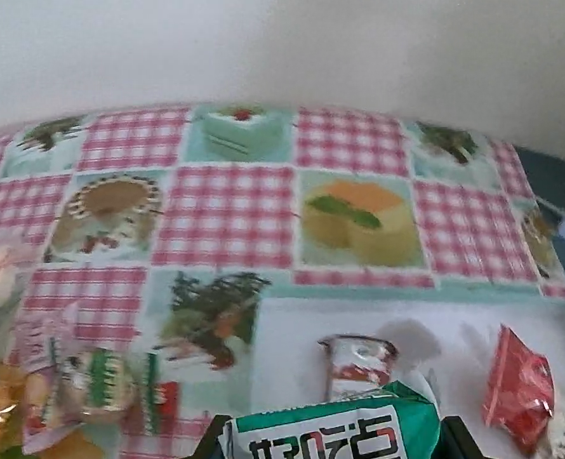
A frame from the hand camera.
**Find the depth of the spot at [197, 319]. Report lengths in cm.**
about 28.9 cm

**Which would the camera see as farther away: the spot at [299, 182] or the spot at [368, 308]?**
the spot at [299, 182]

**I want to know how far the spot at [510, 433] is from the camera. Report lengths in cm.**
about 22.1 cm

**Compute the depth of the spot at [453, 91] in camera coordinates. Report lengths in cm.**
about 44.6 cm

**Tell me how far it is between the spot at [405, 256] and the spot at [299, 182]. Report lengths in cm.**
about 12.7 cm

